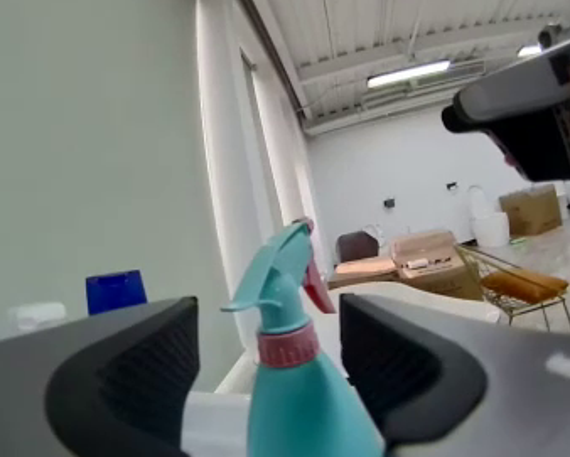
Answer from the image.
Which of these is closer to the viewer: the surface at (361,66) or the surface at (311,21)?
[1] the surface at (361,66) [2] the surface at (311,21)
[2]

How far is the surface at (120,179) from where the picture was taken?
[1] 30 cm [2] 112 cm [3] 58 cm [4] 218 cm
[3]

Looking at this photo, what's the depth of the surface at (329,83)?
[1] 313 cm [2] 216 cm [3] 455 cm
[1]

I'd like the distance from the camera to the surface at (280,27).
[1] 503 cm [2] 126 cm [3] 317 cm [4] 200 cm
[4]

